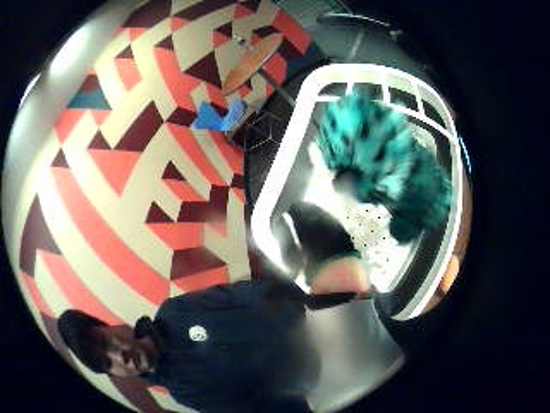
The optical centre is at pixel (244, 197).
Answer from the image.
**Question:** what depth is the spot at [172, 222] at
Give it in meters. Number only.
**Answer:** 1.09

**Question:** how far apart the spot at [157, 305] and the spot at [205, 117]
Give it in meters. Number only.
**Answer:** 1.85

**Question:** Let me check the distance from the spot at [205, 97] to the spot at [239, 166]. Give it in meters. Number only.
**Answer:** 1.19

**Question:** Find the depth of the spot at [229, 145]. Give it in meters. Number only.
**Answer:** 2.15

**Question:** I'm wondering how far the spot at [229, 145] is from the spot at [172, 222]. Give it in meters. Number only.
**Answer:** 1.58

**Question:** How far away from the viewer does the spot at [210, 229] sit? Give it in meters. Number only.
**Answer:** 1.30

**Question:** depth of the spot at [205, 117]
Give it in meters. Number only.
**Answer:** 1.39

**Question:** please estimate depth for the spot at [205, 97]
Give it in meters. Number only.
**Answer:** 1.60

